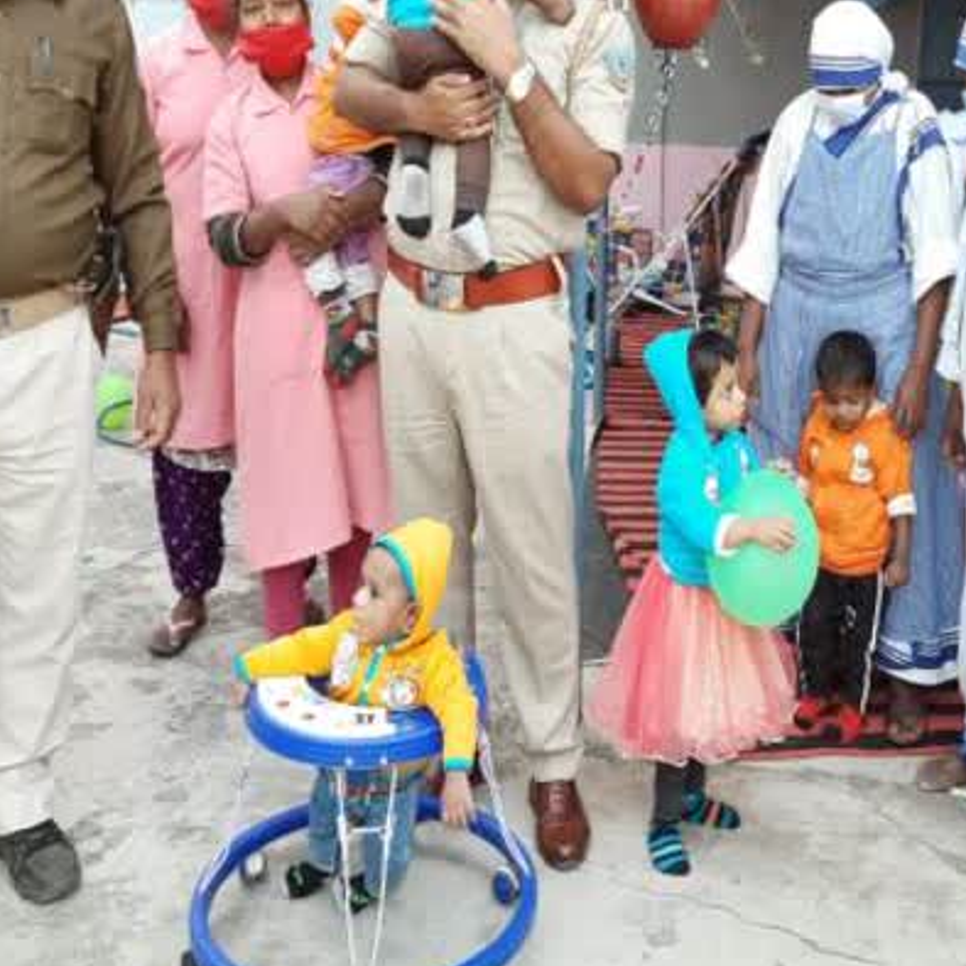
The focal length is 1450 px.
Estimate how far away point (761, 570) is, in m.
3.014
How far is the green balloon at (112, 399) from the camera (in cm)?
644.5
